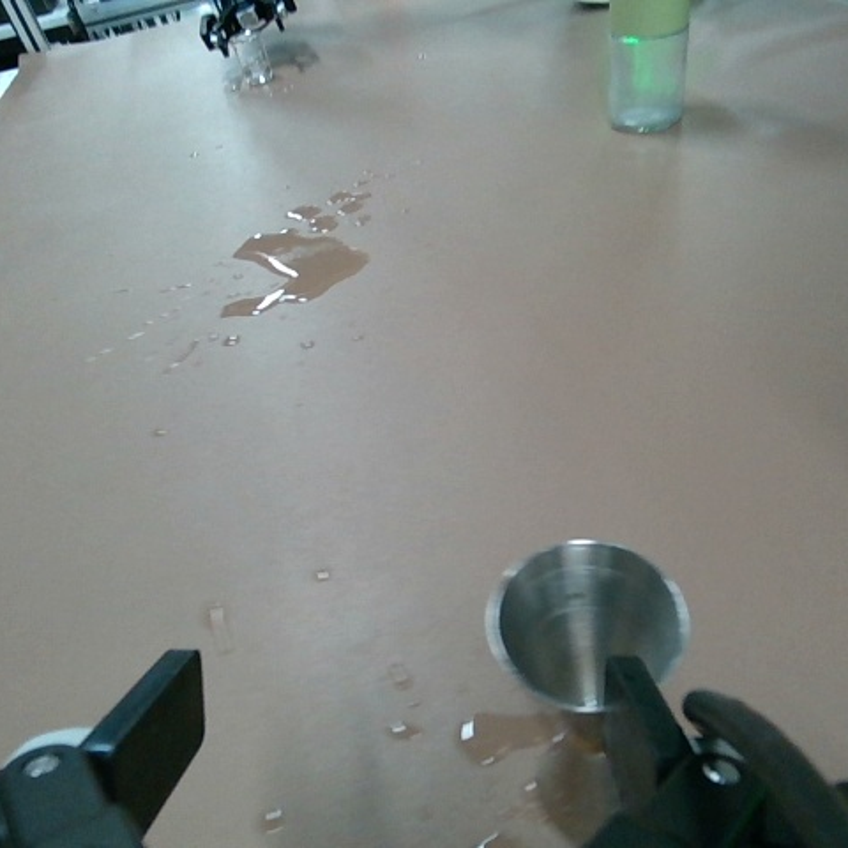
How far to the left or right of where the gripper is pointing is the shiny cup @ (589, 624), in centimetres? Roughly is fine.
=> Right by 5 cm
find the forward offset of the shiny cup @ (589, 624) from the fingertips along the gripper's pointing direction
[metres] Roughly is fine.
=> About 0.03 m
